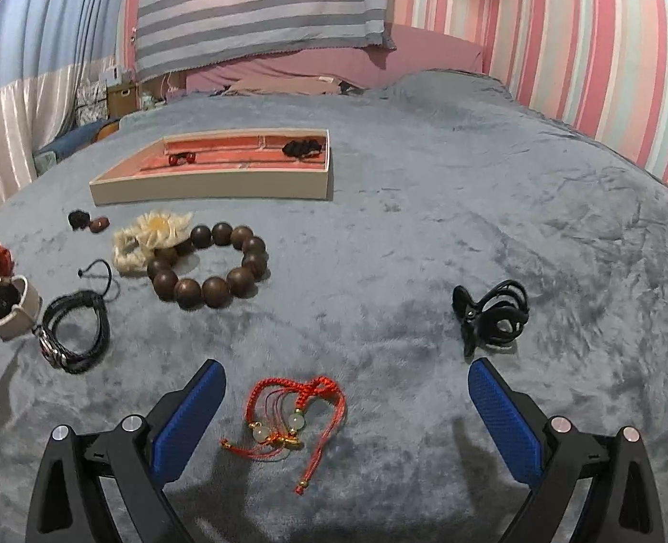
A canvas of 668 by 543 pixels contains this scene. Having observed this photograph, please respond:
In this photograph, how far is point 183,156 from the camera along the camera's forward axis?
1.448ft

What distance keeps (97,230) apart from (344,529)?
356mm

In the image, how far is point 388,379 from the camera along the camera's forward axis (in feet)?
0.516

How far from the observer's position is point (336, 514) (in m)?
0.097

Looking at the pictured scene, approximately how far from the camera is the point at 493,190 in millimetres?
385

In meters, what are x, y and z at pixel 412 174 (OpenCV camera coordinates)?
(0.121, -0.151, 0.430)

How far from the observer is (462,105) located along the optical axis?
77.8cm

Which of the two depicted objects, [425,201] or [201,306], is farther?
[425,201]

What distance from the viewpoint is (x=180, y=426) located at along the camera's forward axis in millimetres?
70

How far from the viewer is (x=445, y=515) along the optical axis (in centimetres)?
9.5

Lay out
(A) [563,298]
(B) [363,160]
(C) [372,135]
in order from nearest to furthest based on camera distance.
(A) [563,298] → (B) [363,160] → (C) [372,135]

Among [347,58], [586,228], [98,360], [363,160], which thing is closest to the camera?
[98,360]

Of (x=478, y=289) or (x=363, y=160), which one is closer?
(x=478, y=289)

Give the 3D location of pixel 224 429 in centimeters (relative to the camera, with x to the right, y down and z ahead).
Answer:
(-5.5, 7.8, 12.5)

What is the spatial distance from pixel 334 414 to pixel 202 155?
0.490 metres

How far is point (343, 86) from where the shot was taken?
1.612m

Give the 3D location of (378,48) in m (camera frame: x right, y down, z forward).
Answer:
(0.268, -1.429, 1.482)

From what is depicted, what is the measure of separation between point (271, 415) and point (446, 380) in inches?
3.98

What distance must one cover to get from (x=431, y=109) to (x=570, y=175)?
73.2cm

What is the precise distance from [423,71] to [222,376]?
6.183 ft

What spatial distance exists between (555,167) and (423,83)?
1225mm

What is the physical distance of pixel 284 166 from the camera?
41.3 cm

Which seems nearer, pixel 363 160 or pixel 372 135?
pixel 363 160
